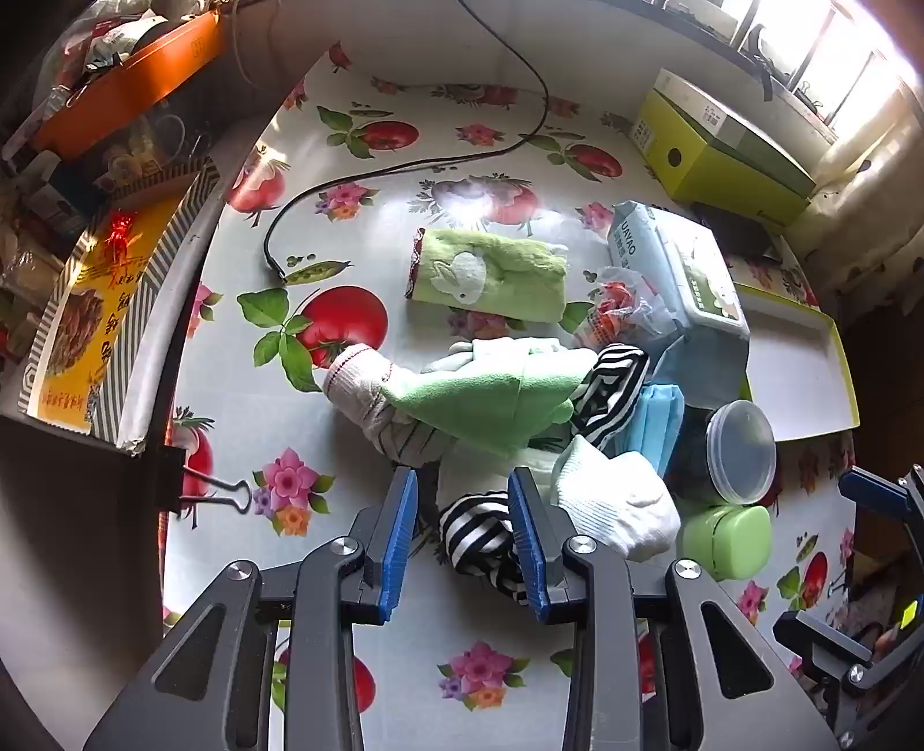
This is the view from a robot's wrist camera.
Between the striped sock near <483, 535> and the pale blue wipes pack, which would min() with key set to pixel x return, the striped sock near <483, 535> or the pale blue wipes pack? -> the striped sock
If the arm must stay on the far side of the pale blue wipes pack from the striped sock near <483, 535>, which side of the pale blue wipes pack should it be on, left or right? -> right
